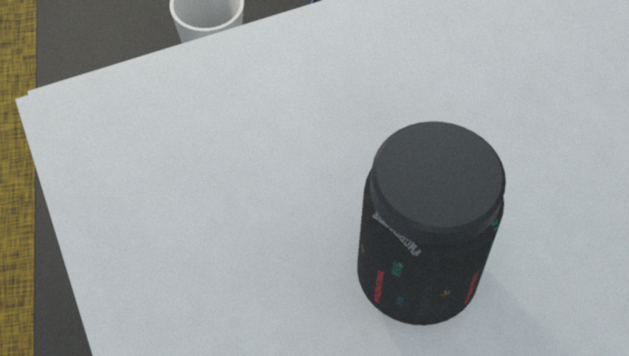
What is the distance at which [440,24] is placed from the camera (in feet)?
1.85

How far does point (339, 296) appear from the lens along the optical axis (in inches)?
18.07

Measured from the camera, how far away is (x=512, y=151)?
1.671 feet

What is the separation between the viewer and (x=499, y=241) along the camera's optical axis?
47.7 centimetres

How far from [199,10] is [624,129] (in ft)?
1.55

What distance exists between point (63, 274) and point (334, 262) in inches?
14.80

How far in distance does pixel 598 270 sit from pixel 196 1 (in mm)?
516

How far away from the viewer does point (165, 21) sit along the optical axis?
0.93 meters

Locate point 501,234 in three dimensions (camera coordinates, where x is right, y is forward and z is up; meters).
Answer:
(0.102, 0.479, -0.031)

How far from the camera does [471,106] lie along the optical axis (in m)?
0.53

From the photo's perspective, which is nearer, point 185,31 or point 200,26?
point 185,31

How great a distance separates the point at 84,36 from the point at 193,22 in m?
0.13

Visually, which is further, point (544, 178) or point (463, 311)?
point (544, 178)

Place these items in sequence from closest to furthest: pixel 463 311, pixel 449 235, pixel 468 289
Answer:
pixel 449 235
pixel 468 289
pixel 463 311

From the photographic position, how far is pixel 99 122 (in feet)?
1.71

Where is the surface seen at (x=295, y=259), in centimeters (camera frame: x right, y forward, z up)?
(-1.0, 47.1, -4.3)

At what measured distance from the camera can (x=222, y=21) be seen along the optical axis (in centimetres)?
87.4
